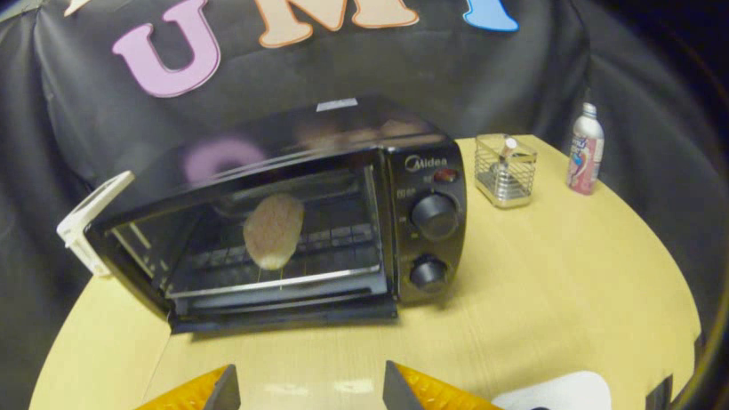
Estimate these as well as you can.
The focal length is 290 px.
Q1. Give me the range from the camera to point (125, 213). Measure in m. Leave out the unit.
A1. 0.187

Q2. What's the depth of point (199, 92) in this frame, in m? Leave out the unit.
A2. 0.595

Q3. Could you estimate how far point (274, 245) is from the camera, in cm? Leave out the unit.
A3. 25.6

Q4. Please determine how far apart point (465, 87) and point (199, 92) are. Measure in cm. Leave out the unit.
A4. 64.2

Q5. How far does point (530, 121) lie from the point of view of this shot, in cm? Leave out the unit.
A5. 68.9

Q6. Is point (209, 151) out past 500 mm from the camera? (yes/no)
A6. no

